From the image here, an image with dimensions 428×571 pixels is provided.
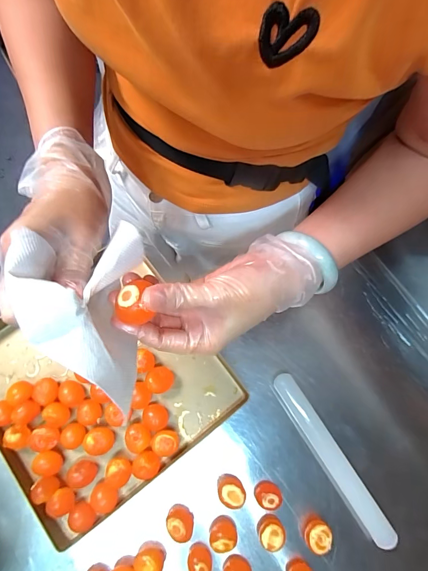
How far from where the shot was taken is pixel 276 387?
42.6cm

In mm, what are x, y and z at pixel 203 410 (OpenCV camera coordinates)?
(-14, 164, 422)

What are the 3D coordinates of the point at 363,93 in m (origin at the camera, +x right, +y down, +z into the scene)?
(0.085, -0.108, 0.194)

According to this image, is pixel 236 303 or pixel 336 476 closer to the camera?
pixel 236 303

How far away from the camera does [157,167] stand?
1.174 ft

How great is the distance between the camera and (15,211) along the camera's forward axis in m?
1.473

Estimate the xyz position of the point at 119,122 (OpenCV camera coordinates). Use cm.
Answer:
(-10.3, -17.4, 35.7)

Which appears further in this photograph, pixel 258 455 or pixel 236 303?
pixel 258 455

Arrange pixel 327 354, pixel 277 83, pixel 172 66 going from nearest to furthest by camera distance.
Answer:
pixel 277 83
pixel 172 66
pixel 327 354

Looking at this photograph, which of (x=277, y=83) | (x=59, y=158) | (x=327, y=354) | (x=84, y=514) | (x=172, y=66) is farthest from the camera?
(x=327, y=354)

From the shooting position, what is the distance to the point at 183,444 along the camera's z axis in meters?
0.407

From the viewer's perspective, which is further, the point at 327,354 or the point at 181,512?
the point at 327,354

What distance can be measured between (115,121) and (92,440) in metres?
0.366

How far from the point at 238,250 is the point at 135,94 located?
0.792 feet

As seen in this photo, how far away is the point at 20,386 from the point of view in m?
0.400

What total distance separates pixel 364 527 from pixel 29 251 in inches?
18.21

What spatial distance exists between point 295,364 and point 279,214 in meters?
0.200

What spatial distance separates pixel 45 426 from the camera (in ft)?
1.274

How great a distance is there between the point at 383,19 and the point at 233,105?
0.275 feet

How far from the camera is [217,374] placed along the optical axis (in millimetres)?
437

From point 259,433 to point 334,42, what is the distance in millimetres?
397

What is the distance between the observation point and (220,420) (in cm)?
41.0

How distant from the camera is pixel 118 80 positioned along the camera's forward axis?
1.042 ft
